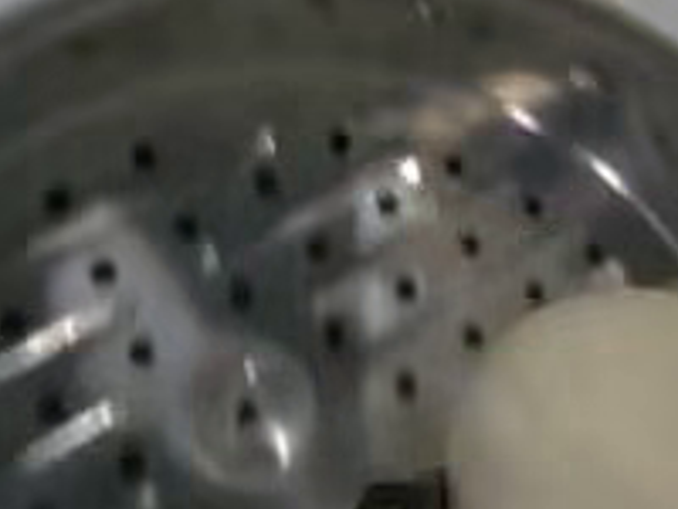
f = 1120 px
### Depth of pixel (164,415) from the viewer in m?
0.308

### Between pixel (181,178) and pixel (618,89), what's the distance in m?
0.122

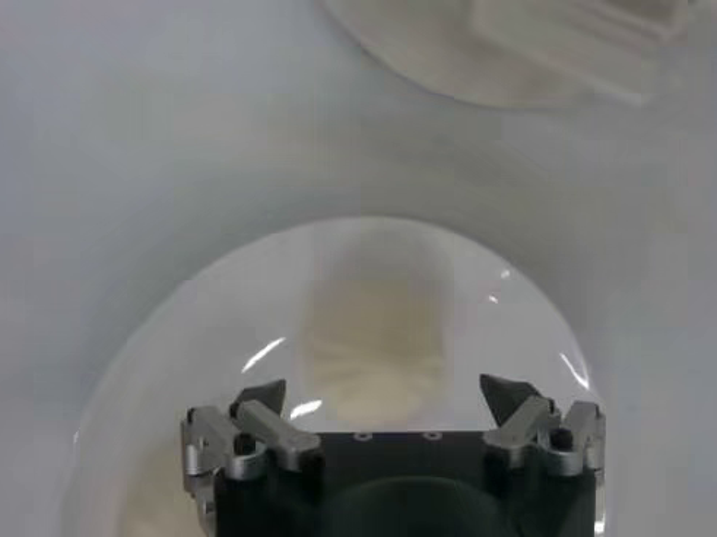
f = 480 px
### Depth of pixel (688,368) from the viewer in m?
0.349

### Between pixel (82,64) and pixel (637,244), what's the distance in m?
0.368

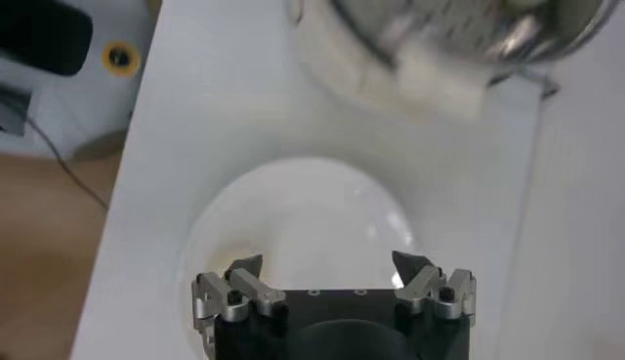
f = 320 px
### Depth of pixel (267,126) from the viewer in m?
0.416

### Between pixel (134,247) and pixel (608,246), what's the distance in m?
0.600

